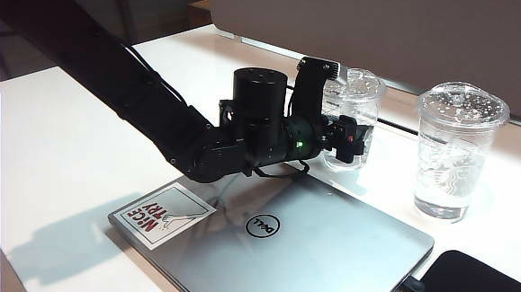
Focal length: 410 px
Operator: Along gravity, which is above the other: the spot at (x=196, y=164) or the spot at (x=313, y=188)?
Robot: The spot at (x=196, y=164).
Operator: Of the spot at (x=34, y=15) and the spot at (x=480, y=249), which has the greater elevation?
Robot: The spot at (x=34, y=15).
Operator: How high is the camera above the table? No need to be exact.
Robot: 0.34 m.
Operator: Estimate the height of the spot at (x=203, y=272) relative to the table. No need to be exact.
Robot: 0.02 m.
